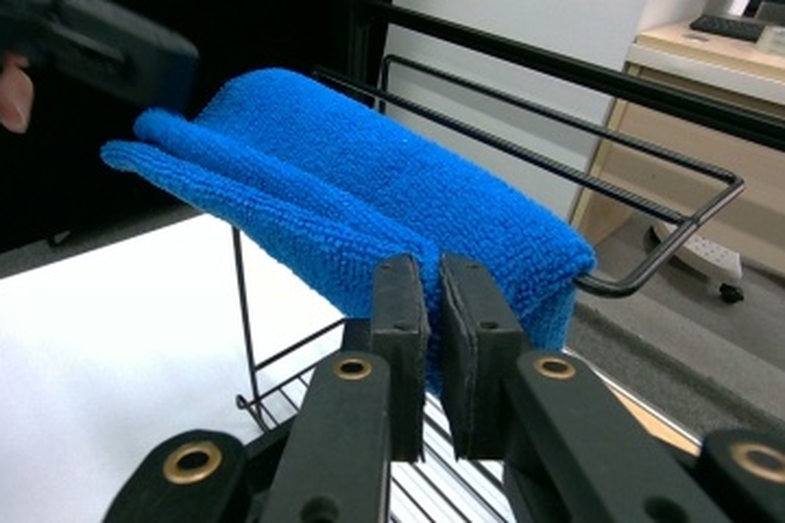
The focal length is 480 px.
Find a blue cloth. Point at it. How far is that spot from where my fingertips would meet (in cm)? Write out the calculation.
Where the fingertips would meet: at (422, 288), depth ≈ 11.2 cm
Blue cloth: at (343, 190), depth ≈ 13.1 cm
Forward = object depth - fingertip depth = 13.1 - 11.2 = 1.9 cm
Right of the fingertips ≈ -2.0 cm
Down from the fingertips ≈ -2.6 cm
Straight-line distance = sqrt(forward^2 + right^2 + down^2) = sqrt(1.9^2 + (-2.0)^2 + (-2.6)^2) = 3.8 cm
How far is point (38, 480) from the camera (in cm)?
32.1
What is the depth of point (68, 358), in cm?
40.1
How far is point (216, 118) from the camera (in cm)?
18.4
